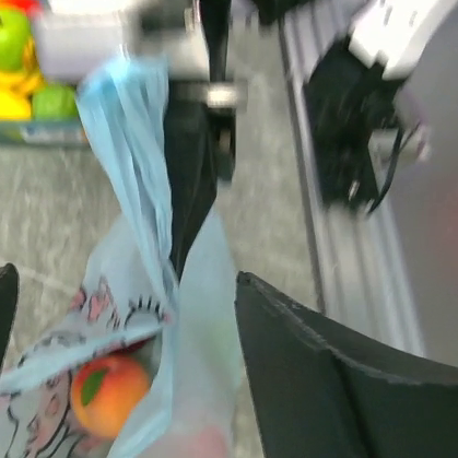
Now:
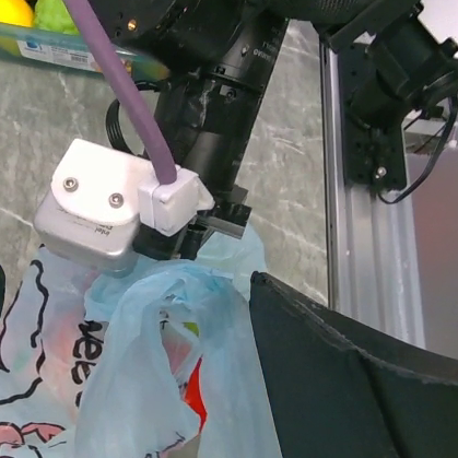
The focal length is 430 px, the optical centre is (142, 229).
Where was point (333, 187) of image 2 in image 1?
[312, 209]
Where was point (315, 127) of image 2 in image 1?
[288, 157]
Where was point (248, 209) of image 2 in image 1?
moved
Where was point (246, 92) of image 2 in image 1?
moved
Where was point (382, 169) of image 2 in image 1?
[354, 187]
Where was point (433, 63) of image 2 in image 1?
[363, 85]
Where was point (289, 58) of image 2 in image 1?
[257, 102]
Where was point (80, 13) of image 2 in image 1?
moved
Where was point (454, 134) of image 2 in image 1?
[425, 143]
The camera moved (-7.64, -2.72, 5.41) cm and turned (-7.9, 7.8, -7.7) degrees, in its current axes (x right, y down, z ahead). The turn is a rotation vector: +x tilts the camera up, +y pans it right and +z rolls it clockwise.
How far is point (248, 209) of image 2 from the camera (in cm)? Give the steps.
In image 1: it moved, so can't triangulate
Estimated depth ≈ 21.7 cm
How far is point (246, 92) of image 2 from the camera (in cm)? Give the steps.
In image 1: it moved, so can't triangulate
Estimated depth ≈ 21.8 cm
